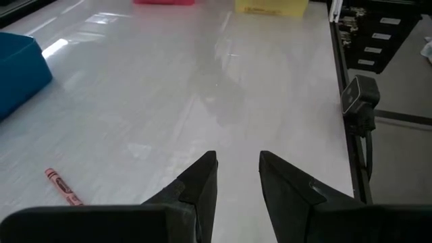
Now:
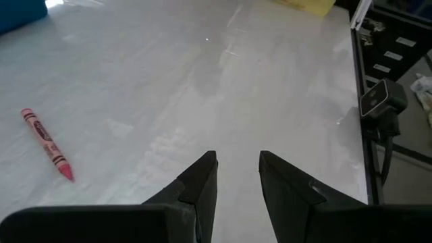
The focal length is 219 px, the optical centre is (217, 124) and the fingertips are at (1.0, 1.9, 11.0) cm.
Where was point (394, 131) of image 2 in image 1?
[370, 126]
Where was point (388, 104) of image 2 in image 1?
[362, 101]
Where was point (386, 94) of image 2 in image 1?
[358, 92]
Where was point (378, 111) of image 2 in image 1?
[355, 107]
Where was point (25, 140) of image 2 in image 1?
[52, 196]
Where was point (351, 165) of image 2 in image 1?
[339, 159]
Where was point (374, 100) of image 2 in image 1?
[350, 98]
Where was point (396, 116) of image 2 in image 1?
[372, 110]
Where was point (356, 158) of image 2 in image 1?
[342, 152]
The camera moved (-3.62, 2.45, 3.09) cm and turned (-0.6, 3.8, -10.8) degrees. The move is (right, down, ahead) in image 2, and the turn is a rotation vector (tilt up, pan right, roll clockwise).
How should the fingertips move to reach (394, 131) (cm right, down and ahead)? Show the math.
Same point in image 1: (370, 126)
Lens distortion: small
Without the rotation = (370, 126) rotated by (0.6, -3.8, 10.8) degrees = (347, 150)
Parallax in x = 347 - 394 = -47 px
Pixels from centre = 347 - 217 = 130 px
Depth = (focal length * move right - pixels from centre * move ahead) / parallax = (219 * (-3.62) - 130 * 3.09) / (-47) = (-792.78 - 401.7) / (-47) = -1194.48 / (-47) = 25.4 cm
Right of the camera ~ 20.7 cm
Down from the camera ~ 0.8 cm
Offset = (right, down, depth) - fingertips = (20.7, 0.8, 25.4) - (1.0, 1.9, 11.0) = (19.7, -1.1, 14.4) cm
Between the fingers? no
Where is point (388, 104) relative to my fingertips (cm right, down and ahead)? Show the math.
Same point in image 1: (362, 101)
Lens distortion: small
Without the rotation = (362, 101) rotated by (0.6, -3.8, 10.8) degrees = (344, 125)
Parallax in x = 344 - 388 = -44 px
Pixels from centre = 344 - 217 = 127 px
Depth = (focal length * move right - pixels from centre * move ahead) / parallax = (219 * (-3.62) - 127 * 3.09) / (-44) = (-792.78 - 392.43) / (-44) = -1185.21 / (-44) = 26.9 cm
Right of the camera ~ 21.3 cm
Down from the camera ~ -2.4 cm
Offset = (right, down, depth) - fingertips = (21.3, -2.4, 26.9) - (1.0, 1.9, 11.0) = (20.3, -4.3, 15.9) cm
Between the fingers? no
